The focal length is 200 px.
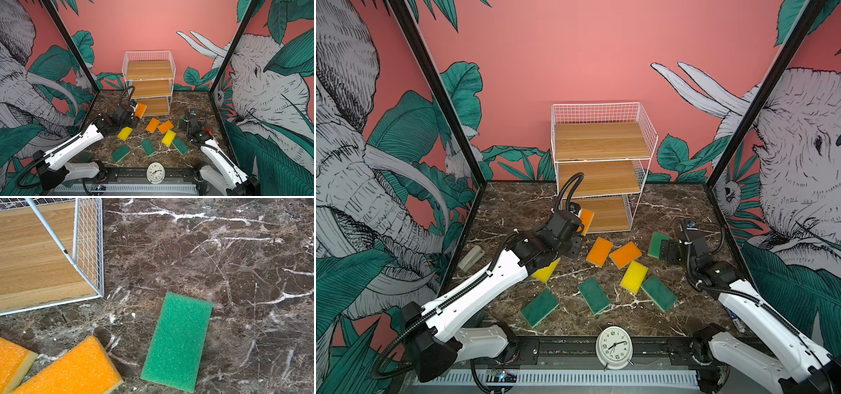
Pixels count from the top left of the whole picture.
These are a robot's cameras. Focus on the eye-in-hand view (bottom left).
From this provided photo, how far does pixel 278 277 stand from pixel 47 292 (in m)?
0.35

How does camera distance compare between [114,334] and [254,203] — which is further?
[254,203]

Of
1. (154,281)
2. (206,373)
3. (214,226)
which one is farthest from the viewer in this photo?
(214,226)

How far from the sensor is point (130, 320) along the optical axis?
0.996 feet

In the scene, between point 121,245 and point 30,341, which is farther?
point 121,245

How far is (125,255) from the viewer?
35.7cm

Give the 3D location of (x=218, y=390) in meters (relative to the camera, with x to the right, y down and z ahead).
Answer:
(0.079, 0.114, 0.239)

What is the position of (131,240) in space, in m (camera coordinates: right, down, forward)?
(-0.041, -0.090, 0.370)

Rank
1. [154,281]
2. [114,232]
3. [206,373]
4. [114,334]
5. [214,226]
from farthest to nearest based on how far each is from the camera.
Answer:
[114,232] → [214,226] → [154,281] → [114,334] → [206,373]

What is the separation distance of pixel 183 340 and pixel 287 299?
174 mm

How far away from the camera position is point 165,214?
38.7cm

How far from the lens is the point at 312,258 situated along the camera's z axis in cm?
29.9

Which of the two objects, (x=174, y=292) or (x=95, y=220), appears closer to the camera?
(x=174, y=292)

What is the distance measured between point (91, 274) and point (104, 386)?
0.16 metres

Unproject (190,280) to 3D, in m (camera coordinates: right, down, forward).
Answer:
(0.055, -0.021, 0.316)

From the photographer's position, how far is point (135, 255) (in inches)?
13.94

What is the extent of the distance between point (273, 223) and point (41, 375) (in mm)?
423

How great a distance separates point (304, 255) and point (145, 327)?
11.28 inches

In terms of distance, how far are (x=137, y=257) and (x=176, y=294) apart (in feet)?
0.34

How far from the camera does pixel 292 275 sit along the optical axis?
0.29 meters

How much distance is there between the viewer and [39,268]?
35.1cm

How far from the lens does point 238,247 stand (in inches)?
12.99

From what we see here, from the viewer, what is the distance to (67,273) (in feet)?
1.11
